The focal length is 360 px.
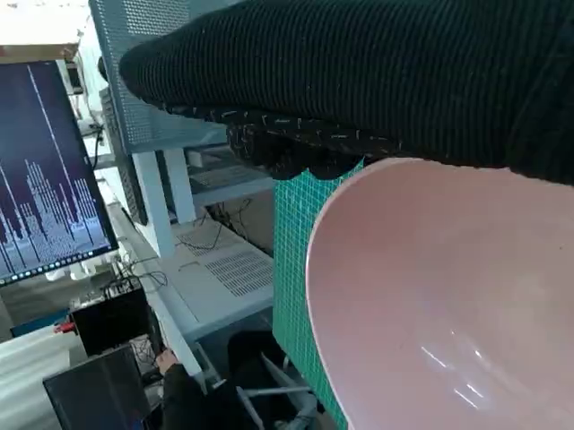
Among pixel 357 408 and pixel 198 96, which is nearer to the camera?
pixel 198 96

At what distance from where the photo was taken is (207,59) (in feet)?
0.24

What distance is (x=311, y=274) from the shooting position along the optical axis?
16.8 centimetres

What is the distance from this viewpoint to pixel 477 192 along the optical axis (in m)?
0.13

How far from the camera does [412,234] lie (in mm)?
160

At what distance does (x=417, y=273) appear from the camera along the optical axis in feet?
0.57

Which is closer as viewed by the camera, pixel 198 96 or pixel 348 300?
pixel 198 96

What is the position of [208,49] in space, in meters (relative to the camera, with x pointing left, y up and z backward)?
(0.016, 0.033, -0.072)

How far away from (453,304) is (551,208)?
0.224 feet

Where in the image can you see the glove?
(378, 80)

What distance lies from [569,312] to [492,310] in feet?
0.10

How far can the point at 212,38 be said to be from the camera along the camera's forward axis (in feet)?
0.23

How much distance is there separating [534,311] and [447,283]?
1.40 inches

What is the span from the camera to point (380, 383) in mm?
181

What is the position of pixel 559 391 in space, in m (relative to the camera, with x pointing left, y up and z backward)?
(-0.110, -0.071, -0.145)

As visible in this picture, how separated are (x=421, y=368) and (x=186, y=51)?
180 millimetres

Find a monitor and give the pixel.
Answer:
(44,171)

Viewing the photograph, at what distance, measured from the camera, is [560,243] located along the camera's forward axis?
5.08 inches
